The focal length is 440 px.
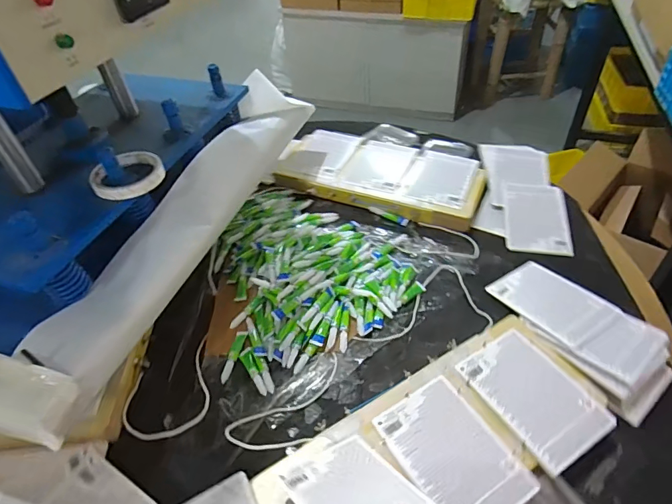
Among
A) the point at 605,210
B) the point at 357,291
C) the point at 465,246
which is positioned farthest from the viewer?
the point at 605,210

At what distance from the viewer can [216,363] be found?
0.66m

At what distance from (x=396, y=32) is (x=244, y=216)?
1.94m

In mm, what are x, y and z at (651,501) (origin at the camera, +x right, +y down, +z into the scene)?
(362, 286, 483)

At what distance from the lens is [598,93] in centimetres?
232.5

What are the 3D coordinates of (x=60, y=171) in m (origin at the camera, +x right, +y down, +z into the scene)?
(-0.385, -0.113, 0.637)

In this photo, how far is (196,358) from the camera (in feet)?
2.19

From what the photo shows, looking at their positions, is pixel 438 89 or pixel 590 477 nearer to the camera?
pixel 590 477

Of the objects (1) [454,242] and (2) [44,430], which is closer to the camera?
(2) [44,430]

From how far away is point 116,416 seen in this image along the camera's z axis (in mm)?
590

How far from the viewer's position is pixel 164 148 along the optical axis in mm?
673

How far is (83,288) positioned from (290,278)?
0.29m

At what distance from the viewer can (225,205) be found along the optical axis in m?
0.68

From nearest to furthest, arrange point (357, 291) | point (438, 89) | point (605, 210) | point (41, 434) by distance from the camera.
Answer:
point (41, 434), point (357, 291), point (605, 210), point (438, 89)

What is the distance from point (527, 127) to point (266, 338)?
2303 mm

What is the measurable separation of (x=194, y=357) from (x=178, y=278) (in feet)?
0.44

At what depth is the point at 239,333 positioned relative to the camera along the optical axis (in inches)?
27.07

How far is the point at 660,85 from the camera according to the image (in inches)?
44.31

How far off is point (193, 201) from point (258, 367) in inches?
10.17

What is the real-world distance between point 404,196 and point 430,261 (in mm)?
160

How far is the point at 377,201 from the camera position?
87.5cm

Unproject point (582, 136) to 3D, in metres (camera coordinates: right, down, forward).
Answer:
(1.303, -0.608, 2.245)
